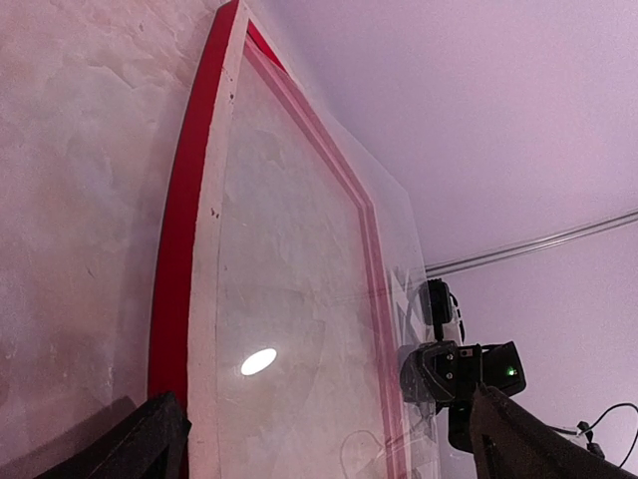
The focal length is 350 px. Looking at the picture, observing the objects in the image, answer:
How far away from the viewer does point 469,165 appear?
0.62 metres

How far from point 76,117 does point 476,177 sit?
2.249ft

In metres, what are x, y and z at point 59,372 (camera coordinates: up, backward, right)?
(-0.039, -0.078, -0.076)

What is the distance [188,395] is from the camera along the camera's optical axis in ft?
0.33

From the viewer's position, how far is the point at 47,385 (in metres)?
0.07

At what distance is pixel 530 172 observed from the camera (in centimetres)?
63.9

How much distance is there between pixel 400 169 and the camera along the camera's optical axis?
0.62 m

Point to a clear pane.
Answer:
[300, 300]

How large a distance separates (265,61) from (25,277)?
0.25 metres

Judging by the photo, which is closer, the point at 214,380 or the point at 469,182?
the point at 214,380

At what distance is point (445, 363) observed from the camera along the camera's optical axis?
0.35 meters

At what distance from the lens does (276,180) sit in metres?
0.25

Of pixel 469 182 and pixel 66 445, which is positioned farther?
pixel 469 182

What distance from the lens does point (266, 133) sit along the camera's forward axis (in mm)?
256

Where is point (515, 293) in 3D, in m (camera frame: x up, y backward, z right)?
(-0.154, -0.895, 0.560)

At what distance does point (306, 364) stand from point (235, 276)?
8.7 centimetres

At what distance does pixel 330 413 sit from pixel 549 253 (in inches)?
37.28

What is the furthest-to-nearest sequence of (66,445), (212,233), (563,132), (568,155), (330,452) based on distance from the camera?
(568,155) > (563,132) > (330,452) > (212,233) > (66,445)
